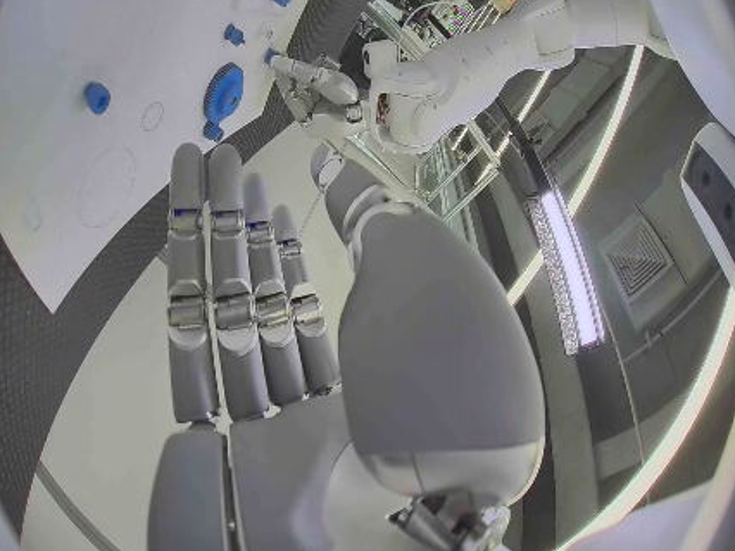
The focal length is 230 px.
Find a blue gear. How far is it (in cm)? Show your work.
Pixel: (223, 95)
Opposite edges: (211, 120), (238, 66)
Span in the image = sqrt((238 - 211)^2 + (120 - 66)^2) = 60 px
Physical span ≈ 6.0 cm
Distance = focal length * physical span / span in the image = 230 * 6.0 / 60 = 23.0 cm
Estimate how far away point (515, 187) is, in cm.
242.4
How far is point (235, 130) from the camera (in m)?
0.341
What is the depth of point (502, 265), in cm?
237.8
